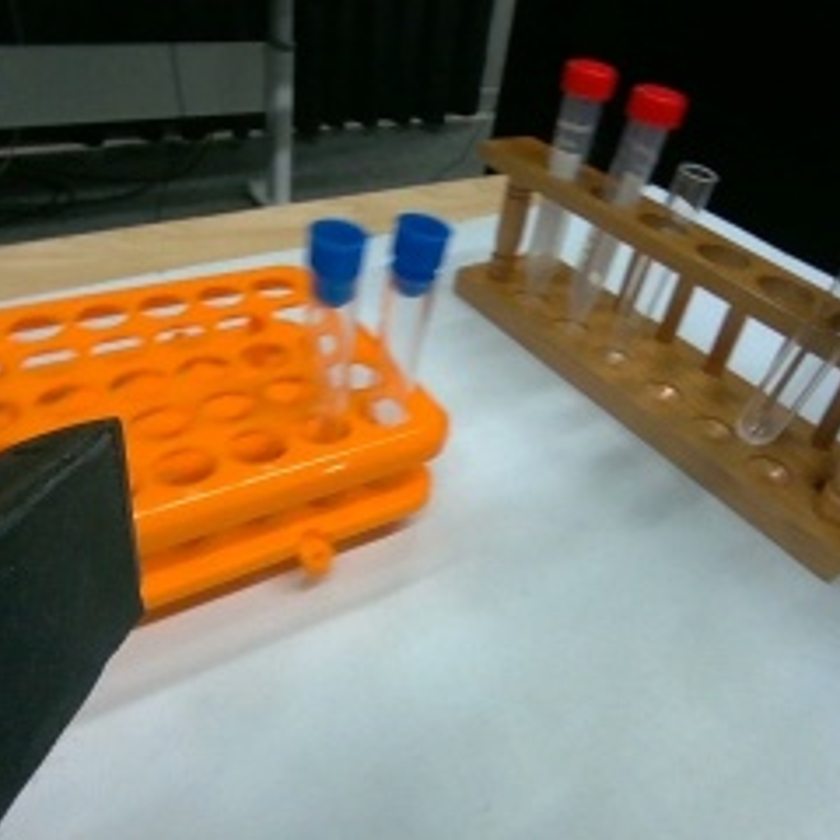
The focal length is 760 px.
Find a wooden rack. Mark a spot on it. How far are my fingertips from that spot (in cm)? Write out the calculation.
Where the fingertips would meet: at (498, 472), depth ≈ 11.4 cm
Wooden rack: at (806, 484), depth ≈ 31.1 cm
Forward = object depth − fingertip depth = 31.1 − 11.4 = 19.7 cm
Right of the fingertips ≈ 14.3 cm
Down from the fingertips ≈ 1.8 cm
Straight-line distance = √(forward² + right² + down²) = √(19.7² + 14.3² + 1.8²) = 24.4 cm
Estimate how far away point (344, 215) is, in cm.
53.5
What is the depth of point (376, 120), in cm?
244.5
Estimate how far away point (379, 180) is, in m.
2.175
